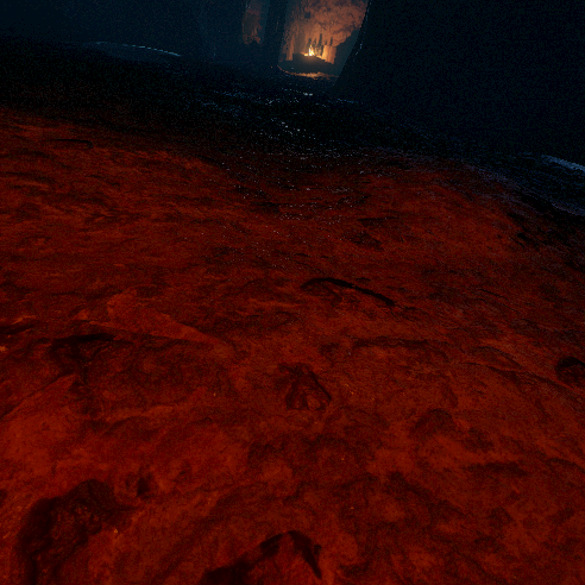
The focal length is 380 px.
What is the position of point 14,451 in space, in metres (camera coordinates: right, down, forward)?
(-0.47, 0.27, 0.60)

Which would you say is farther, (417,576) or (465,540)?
(465,540)

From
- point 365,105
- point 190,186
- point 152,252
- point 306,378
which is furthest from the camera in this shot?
point 365,105

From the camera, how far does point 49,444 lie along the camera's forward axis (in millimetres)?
609

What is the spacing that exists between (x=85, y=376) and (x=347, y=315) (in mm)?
704

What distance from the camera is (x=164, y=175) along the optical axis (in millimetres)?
1768

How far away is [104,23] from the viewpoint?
9.37 meters

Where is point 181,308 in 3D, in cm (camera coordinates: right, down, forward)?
(-30, 4, 100)

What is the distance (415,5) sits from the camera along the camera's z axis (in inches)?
265

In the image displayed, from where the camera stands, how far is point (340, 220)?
1.85m

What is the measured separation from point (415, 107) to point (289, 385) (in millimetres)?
7291

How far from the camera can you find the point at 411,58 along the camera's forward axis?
716 centimetres

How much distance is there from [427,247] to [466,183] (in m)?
1.16

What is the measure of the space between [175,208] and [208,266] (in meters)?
0.45

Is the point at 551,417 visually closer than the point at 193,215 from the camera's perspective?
Yes

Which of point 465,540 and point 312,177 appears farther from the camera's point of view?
point 312,177

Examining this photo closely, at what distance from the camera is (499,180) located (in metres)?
2.90

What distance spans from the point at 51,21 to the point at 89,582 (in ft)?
34.2

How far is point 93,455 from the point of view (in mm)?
619

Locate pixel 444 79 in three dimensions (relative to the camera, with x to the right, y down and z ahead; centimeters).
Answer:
(260, -370, 693)

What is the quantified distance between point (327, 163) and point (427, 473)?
2.54 meters

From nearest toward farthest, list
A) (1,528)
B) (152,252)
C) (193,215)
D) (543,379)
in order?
1. (1,528)
2. (543,379)
3. (152,252)
4. (193,215)

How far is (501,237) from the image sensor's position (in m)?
1.94
